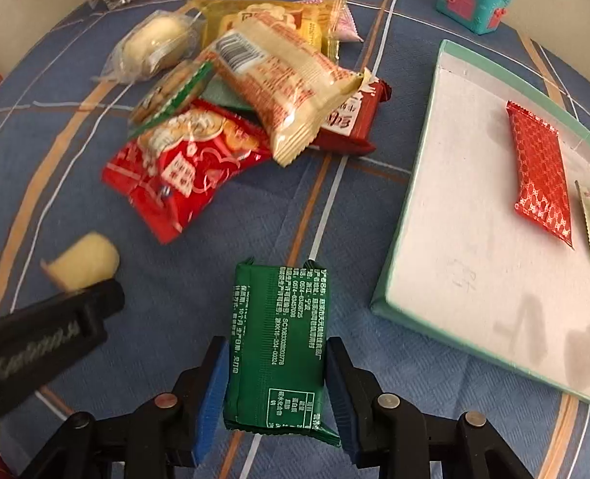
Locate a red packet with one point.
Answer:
[542, 171]

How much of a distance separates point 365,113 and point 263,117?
0.06 metres

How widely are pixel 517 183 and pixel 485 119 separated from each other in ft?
0.19

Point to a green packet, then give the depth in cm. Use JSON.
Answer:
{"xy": [278, 337], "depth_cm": 11.1}

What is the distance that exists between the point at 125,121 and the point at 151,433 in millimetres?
222

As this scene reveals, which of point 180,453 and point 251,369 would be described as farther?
point 251,369

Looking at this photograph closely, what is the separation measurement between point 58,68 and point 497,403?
0.55m

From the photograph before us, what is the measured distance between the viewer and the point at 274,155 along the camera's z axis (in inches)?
5.54

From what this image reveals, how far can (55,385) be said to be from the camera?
0.405 feet

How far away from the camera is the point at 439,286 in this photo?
144mm

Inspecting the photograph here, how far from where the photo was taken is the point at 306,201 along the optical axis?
165 mm

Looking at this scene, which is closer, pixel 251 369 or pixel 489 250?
pixel 251 369

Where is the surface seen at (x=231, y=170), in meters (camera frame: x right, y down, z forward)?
(-0.034, -0.037, 0.155)

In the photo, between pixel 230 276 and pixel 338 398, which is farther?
pixel 230 276

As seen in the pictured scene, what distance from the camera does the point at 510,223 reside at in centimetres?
15.7

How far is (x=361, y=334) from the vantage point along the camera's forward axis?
13.7 centimetres

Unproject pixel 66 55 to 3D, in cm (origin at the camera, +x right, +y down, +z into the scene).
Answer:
(-30.8, -27.2, 26.6)

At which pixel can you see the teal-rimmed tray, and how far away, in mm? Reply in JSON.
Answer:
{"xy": [406, 211], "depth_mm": 127}

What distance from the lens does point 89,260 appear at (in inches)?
5.10

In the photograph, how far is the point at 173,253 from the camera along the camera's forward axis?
0.15 meters
